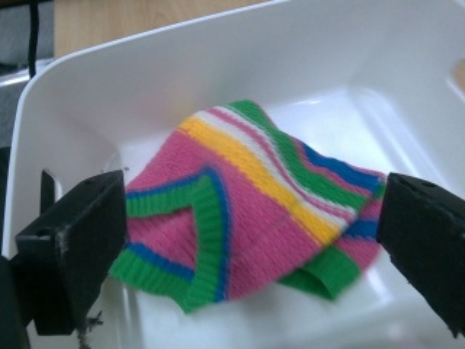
200 millimetres: is the cloth wider than that? (Y/N) N
Measure the straight-line distance from the cloth seen at (255,210) to the bin seen at (320,64). Say it as you would aloud. one hundred forty-nine millimetres
